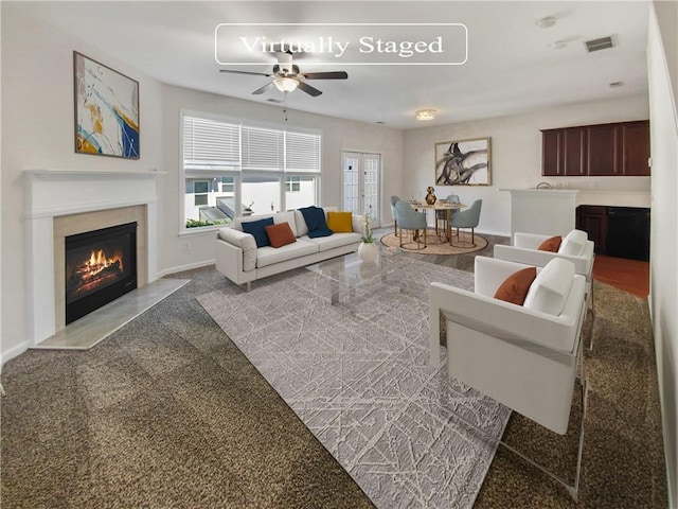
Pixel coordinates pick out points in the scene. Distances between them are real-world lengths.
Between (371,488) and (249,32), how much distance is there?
3.70 m

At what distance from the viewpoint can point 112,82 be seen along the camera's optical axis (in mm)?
3793

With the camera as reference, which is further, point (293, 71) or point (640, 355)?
point (293, 71)

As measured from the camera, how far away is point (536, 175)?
23.2 feet

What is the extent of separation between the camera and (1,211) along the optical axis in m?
2.62

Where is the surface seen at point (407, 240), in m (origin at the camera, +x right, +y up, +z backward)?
(1.51, 0.32, -7.38)

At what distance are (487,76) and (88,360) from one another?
5.52 meters

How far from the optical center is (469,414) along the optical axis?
1.97m

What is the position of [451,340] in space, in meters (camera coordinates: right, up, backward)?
(0.64, -0.49, -1.89)

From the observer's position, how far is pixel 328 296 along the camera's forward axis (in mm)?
3947

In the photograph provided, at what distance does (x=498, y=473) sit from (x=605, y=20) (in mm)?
3811

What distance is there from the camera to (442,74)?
14.6 ft

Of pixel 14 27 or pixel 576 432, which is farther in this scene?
pixel 14 27

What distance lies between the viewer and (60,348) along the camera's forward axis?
9.15 ft

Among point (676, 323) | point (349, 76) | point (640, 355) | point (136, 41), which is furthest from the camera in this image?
point (349, 76)

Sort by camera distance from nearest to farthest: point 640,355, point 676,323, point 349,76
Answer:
1. point 676,323
2. point 640,355
3. point 349,76

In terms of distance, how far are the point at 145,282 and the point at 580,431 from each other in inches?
190

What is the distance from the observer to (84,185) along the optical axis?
11.1ft

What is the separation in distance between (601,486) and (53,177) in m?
4.37

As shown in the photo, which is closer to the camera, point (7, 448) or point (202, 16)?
point (7, 448)

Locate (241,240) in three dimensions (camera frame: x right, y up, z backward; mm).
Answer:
(-1215, 177, -4148)

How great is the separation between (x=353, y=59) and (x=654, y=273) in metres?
3.72

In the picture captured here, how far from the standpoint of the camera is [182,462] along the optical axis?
1648mm
